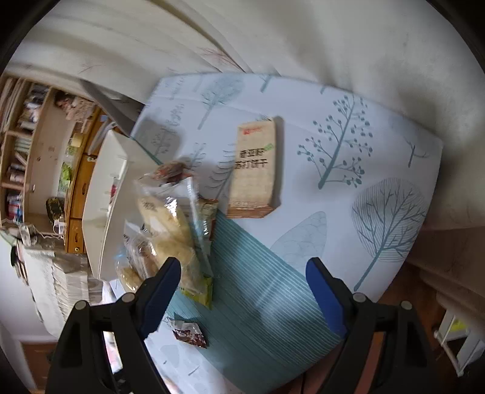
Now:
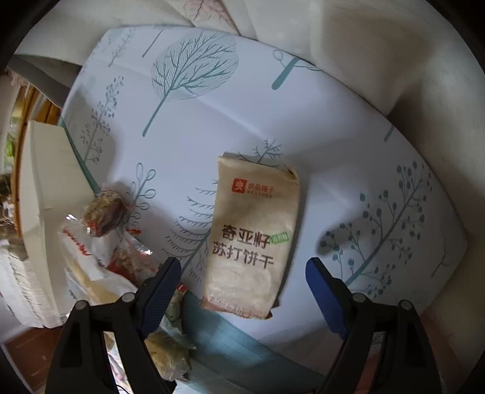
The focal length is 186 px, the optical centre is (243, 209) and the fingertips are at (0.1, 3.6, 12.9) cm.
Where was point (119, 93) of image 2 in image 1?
[181, 112]
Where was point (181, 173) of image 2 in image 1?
[220, 140]
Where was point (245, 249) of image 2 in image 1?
[251, 159]
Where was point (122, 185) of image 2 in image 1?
[183, 157]
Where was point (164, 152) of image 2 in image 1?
[210, 133]
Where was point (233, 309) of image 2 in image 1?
[246, 205]
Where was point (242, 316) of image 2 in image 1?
[253, 209]
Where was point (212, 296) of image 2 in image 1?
[234, 200]
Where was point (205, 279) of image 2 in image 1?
[230, 189]
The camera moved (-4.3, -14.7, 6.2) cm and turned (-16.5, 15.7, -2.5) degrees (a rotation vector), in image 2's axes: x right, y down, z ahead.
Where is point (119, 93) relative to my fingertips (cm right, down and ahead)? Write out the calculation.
Same point in image 1: (181, 112)
Lens distortion: large, but it mostly cancels out here
Corrected for the turn = (181, 112) rotated by (16.5, -15.7, 2.5) degrees = (97, -4)
Parallax in y = -4 - 93 = -97 px
Pixels from centre = -4 - 209 = -213 px
Depth = (focal length * move down - pixels from centre * move ahead) / parallax = (186 * (-14.7) - (-213) * 6.2) / (-97) = (-2734.2 - (-1320.6)) / (-97) = -1413.6 / (-97) = 14.6 cm
Right of the camera ≈ -14.2 cm
Down from the camera ≈ -13.3 cm
Offset = (right, down, depth) - fingertips = (-14.2, -13.3, 14.6) - (0.1, 3.6, 12.9) = (-14.3, -16.9, 1.7) cm
Is that point where the fingertips would close? no
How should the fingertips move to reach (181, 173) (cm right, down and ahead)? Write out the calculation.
Same point in image 1: (220, 140)
Lens distortion: small
Corrected for the turn = (220, 140) rotated by (16.5, -15.7, 2.5) degrees = (160, 57)
Parallax in y = 57 - 173 = -116 px
Pixels from centre = 57 - 209 = -152 px
Depth = (focal length * move down - pixels from centre * move ahead) / parallax = (186 * (-14.7) - (-152) * 6.2) / (-116) = (-2734.2 - (-942.4)) / (-116) = -1791.8 / (-116) = 15.4 cm
Right of the camera ≈ -5.4 cm
Down from the camera ≈ -3.1 cm
Offset = (right, down, depth) - fingertips = (-5.4, -3.1, 15.4) - (0.1, 3.6, 12.9) = (-5.5, -6.7, 2.5) cm
Is that point where the fingertips would close? no
